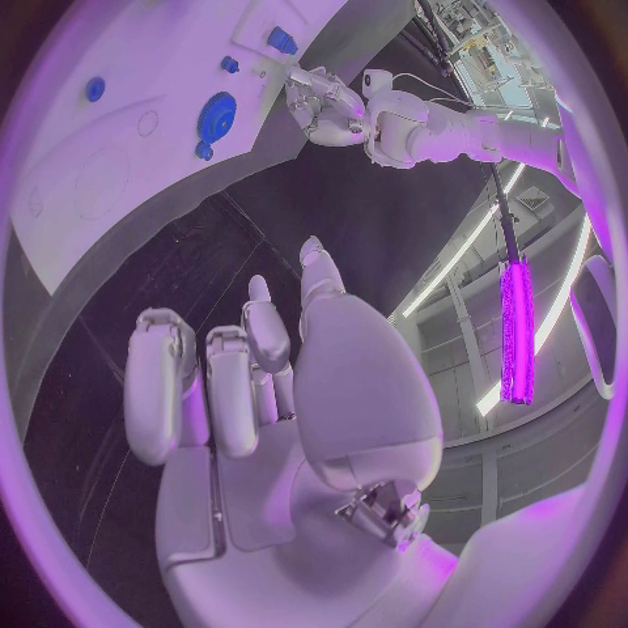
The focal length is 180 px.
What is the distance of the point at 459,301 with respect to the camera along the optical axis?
205.2cm

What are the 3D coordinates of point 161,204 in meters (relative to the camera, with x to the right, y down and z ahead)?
(-0.216, -0.128, 0.186)

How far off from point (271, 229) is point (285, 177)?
246 mm

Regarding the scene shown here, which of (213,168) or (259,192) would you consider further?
(259,192)

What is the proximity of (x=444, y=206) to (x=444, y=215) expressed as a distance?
0.06 meters

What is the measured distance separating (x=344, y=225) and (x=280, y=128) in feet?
2.37

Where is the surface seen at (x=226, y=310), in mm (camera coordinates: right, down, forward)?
(-367, -9, 744)

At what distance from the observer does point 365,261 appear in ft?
3.71

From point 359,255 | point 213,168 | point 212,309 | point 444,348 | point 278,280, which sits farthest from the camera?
point 444,348

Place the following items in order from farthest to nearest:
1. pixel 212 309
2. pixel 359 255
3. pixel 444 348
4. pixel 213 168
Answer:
pixel 444 348 → pixel 359 255 → pixel 212 309 → pixel 213 168

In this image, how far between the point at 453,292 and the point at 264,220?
2.81m

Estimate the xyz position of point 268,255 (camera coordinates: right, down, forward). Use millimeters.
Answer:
(-205, -238, 881)

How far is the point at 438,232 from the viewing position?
1052mm

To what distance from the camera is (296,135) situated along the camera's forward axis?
465 mm

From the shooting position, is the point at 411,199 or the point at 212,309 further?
the point at 411,199

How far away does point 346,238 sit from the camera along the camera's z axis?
3.439ft

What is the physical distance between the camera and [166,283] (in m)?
0.56

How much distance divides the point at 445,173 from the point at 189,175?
1.43 metres

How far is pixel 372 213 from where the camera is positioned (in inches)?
38.86

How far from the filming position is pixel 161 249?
20.54 inches

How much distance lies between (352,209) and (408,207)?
0.40 meters

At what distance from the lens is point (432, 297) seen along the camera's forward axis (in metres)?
2.75

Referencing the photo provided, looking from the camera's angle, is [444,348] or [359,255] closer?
[359,255]
